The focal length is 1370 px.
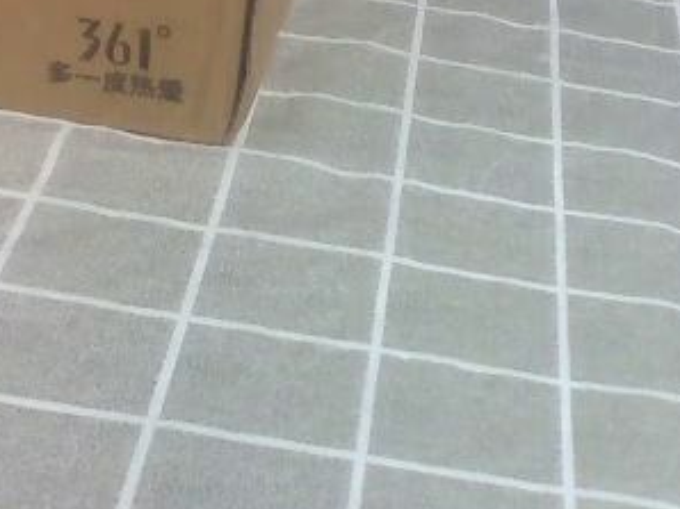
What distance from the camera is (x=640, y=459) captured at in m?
0.324

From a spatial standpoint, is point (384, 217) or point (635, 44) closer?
point (384, 217)

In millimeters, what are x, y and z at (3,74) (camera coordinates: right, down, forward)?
(-94, -50, 392)

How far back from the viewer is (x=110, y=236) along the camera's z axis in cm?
36.3

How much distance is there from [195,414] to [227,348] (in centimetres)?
2.5

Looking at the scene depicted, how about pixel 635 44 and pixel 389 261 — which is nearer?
pixel 389 261

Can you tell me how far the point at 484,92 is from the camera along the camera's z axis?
455 mm

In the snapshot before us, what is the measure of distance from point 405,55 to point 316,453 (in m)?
0.193

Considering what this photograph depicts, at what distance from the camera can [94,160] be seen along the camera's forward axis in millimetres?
390

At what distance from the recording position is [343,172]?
405mm

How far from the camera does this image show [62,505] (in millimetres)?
287

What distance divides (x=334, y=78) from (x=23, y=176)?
0.114m

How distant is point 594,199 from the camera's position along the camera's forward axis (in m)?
0.413

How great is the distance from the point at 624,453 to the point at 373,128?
0.145 metres

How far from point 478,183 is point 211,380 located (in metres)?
0.123

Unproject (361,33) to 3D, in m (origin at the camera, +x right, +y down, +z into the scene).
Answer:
(0.007, -0.075, 0.474)

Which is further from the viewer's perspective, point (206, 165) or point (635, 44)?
point (635, 44)

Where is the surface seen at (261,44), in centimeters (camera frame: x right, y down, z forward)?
(-2.3, -6.2, 41.7)

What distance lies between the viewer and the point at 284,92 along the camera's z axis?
1.431ft

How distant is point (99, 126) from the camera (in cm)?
40.2

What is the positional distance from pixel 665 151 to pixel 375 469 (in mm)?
183
